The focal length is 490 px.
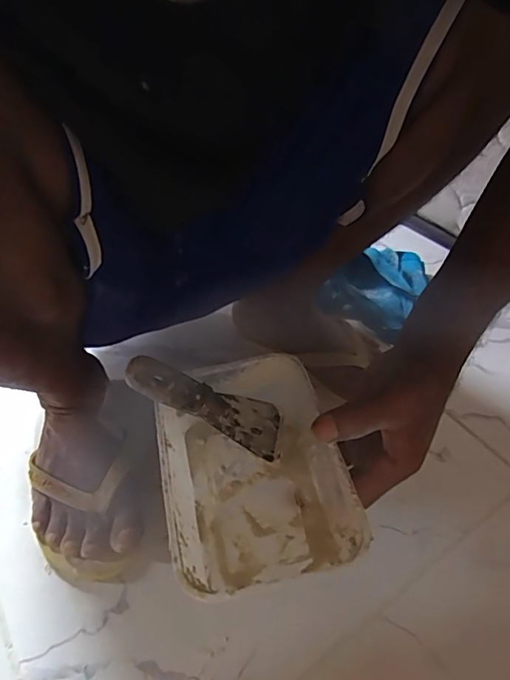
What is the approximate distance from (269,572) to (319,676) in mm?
138

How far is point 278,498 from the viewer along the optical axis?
359 mm

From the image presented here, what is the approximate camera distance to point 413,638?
16.18 inches

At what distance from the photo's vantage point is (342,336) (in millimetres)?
603

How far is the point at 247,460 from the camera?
38.0 cm

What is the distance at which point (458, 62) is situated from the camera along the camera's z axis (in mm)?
342

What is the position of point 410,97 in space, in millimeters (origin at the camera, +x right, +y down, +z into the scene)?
(114, -178, 360)

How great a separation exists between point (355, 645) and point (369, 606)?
0.110 feet

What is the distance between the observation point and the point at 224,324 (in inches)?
26.27

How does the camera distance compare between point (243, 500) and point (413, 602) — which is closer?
point (243, 500)

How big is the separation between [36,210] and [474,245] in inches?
12.40

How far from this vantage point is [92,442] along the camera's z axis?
48.0 cm

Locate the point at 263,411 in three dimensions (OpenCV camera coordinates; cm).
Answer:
(0.7, 5.8, 40.1)

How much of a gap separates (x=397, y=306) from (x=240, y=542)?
1.450 feet

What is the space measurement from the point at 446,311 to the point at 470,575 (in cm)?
25.2

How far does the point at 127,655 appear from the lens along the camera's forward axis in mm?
401

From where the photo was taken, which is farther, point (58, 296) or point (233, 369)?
point (233, 369)

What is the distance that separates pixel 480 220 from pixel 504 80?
0.101m

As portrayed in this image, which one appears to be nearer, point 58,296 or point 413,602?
point 58,296

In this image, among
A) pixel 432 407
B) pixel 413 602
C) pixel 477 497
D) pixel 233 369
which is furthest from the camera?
pixel 477 497

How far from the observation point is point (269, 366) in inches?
15.24

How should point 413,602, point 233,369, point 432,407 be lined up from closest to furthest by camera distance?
point 432,407 → point 233,369 → point 413,602

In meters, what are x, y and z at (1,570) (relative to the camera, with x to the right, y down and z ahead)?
(-0.231, 0.211, 0.447)
